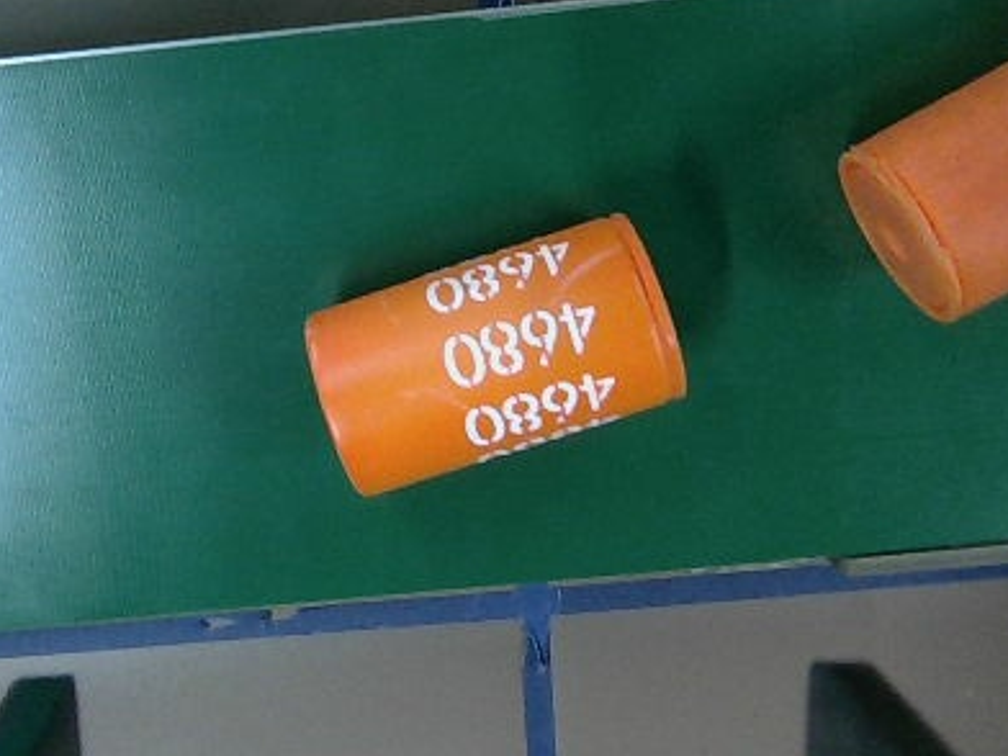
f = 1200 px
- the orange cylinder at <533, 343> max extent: 79 millimetres
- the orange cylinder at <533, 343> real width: 44 millimetres
